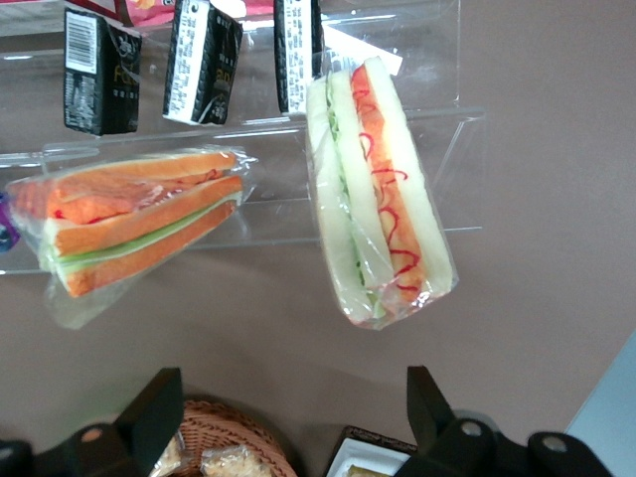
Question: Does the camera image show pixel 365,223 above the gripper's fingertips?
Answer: Yes.

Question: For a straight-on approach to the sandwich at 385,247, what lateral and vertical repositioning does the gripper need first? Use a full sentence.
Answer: The end effector points straight at the sandwich at 385,247 after shifting 36 millimeters to the right and 48 millimeters up.

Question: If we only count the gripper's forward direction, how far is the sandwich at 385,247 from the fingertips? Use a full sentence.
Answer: In the pointing direction, the distance still to close between the jaws and the sandwich at 385,247 is 14 millimeters.

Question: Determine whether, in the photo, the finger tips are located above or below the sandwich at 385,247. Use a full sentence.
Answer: The finger tips appear below the sandwich at 385,247 in the photo.

